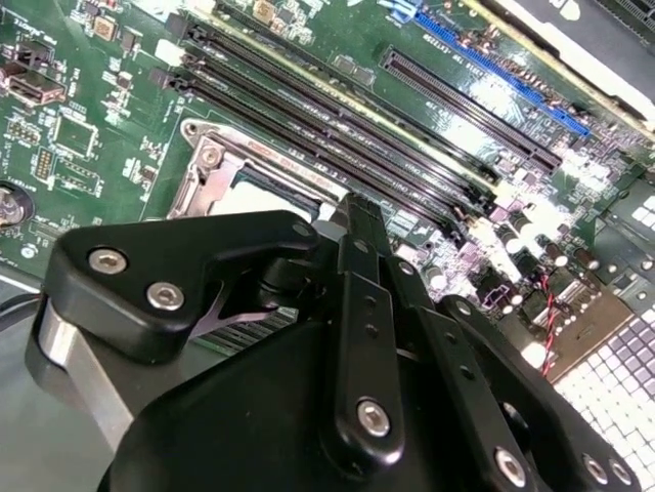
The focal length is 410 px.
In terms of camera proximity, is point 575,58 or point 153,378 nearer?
point 153,378

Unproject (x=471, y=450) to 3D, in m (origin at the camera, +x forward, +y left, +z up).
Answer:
(0.066, -0.024, -0.034)

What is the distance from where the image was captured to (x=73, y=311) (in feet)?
0.228

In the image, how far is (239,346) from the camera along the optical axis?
0.239m

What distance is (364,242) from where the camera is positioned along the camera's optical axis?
0.125 m

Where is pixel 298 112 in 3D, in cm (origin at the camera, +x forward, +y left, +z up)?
(17.1, 1.2, 5.5)

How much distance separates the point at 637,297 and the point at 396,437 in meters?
0.178

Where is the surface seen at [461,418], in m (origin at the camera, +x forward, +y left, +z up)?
(0.072, -0.024, -0.031)

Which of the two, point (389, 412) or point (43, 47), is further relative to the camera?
point (43, 47)

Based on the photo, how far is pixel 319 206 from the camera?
191mm

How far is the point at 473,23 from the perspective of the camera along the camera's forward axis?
10.8cm

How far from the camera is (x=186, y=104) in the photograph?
17.4 centimetres

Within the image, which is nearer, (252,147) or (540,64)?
(540,64)

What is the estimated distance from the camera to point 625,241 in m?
0.190

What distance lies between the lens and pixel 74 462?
165 millimetres

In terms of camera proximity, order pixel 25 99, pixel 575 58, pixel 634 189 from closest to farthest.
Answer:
pixel 575 58 → pixel 25 99 → pixel 634 189

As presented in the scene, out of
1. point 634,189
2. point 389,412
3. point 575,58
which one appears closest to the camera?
point 389,412

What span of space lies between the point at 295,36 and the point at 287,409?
0.474 feet

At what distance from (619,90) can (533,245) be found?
0.113 m

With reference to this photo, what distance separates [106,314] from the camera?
0.221ft

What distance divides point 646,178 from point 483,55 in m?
0.102

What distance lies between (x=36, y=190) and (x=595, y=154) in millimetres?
264

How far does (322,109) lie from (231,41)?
0.144 feet
